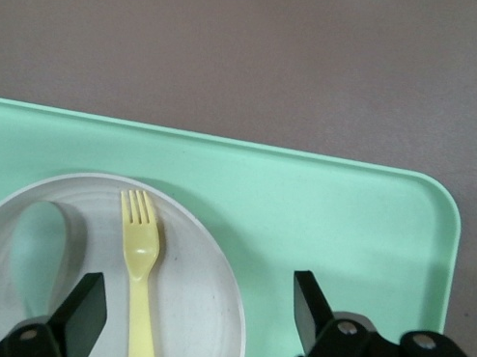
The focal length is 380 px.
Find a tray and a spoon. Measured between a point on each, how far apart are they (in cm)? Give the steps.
Tray: at (375, 230), depth ≈ 24.8 cm
Spoon: at (39, 239), depth ≈ 25.4 cm
Difference in the image plane ≈ 22.7 cm
Depth difference = 25.4 − 24.8 = 0.6 cm
Straight-line distance = √(difference in the image plane² + depth difference²) = √(22.7² + 0.6²) = 22.7 cm
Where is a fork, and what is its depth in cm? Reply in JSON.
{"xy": [141, 237], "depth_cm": 24.0}
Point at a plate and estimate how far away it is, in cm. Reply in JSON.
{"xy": [197, 309], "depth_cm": 25.5}
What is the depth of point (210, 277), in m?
0.255
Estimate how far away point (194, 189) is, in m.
0.258
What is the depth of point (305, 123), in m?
0.256
